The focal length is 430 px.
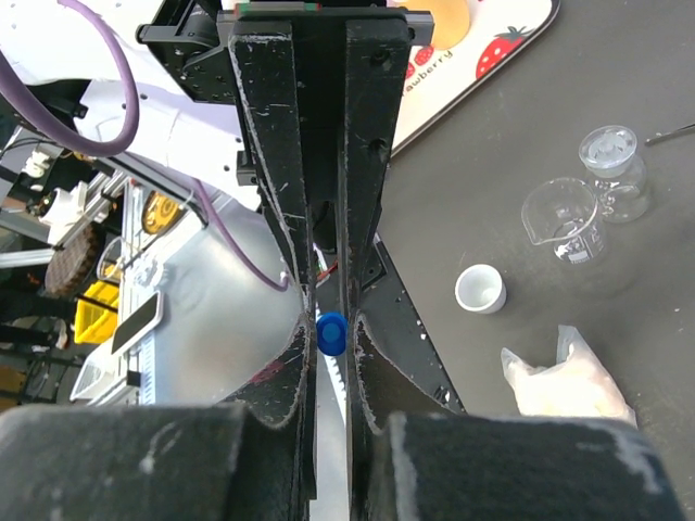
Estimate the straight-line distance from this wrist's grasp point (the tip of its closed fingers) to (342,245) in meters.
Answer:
0.04

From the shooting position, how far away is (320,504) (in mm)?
66

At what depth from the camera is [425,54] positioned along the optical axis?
0.63 metres

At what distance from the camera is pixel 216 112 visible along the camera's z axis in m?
0.46

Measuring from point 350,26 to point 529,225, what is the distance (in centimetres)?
32.5

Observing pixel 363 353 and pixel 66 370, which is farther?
pixel 66 370

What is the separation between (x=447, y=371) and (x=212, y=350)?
1.291ft

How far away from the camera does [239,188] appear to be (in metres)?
0.46

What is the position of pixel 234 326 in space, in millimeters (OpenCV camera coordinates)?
(-175, 95, 655)

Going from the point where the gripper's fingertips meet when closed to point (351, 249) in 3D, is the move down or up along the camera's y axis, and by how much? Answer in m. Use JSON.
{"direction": "up", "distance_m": 0.026}

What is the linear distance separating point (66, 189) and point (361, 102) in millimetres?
1404

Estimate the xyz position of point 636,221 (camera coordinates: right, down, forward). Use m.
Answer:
(0.255, -0.037, 0.371)

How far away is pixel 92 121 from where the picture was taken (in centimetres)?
40.5

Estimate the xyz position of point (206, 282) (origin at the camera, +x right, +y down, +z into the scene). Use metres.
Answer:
(-0.248, 0.033, 0.749)

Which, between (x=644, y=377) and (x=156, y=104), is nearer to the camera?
(x=644, y=377)

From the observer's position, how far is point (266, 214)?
21.9 centimetres

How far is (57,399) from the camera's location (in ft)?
8.72

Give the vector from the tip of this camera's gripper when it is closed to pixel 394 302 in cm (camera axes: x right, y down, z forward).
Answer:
(5.8, 2.4, 34.5)

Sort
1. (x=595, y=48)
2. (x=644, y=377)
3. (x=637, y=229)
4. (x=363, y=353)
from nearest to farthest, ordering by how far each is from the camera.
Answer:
1. (x=363, y=353)
2. (x=644, y=377)
3. (x=637, y=229)
4. (x=595, y=48)

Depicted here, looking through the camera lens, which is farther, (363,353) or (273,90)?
(273,90)

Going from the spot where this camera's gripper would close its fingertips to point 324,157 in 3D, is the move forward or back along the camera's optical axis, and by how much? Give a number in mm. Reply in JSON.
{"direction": "forward", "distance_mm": 51}

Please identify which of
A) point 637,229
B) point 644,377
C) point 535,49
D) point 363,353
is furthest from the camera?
point 535,49

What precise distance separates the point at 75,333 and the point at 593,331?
255.2cm

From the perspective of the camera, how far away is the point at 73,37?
0.30m

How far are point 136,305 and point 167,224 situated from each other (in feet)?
0.60

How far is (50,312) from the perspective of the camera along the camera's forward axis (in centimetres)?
274.5

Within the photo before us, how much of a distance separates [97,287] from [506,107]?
2.16m
